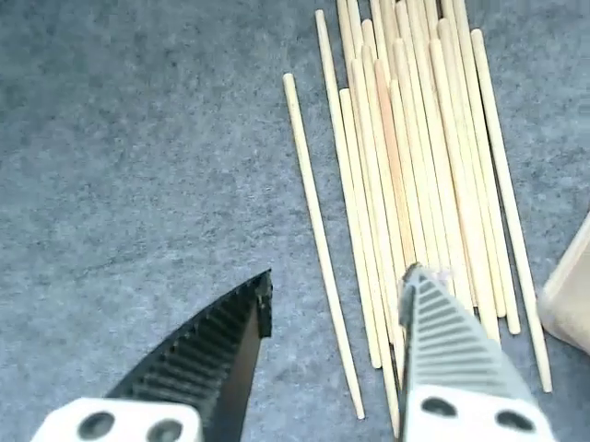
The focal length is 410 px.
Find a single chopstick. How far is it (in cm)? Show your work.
Position in the image: (318, 229)
Endpoints: (286, 74), (359, 419)
Size in the image = √((359 - 286)² + (419 - 74)²) = 353 px
Real size ≈ 19.5 cm
Depth = focal length · real size / size in the image = 410 · 19.5 / 353 = 22.6 cm
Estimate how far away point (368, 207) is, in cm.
22.0
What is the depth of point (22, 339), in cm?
25.8
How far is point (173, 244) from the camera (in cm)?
23.9
